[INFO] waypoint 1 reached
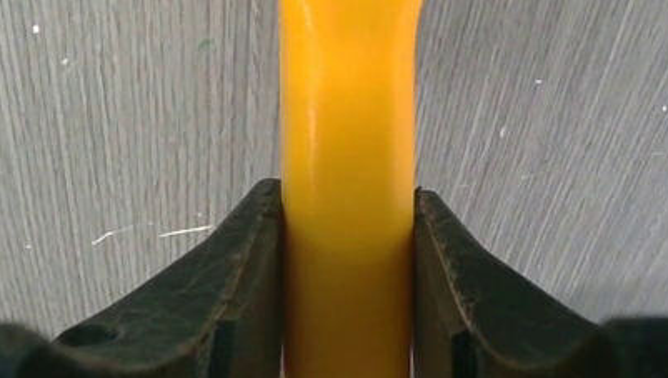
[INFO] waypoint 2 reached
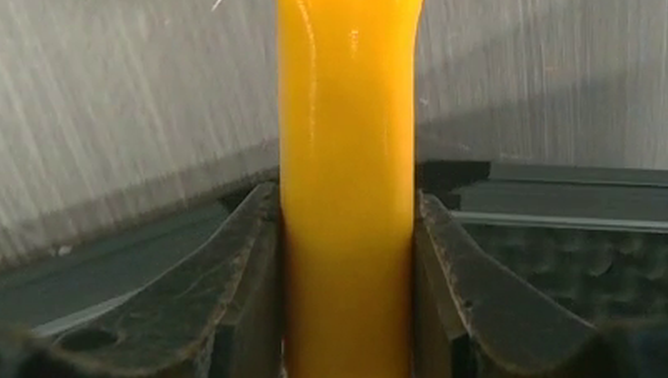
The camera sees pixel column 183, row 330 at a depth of eight centimetres.
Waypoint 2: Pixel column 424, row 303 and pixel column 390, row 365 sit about three centimetres from each other.
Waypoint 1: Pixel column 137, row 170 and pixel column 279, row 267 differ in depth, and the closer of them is pixel column 279, row 267.
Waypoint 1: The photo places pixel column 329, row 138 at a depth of twelve centimetres.
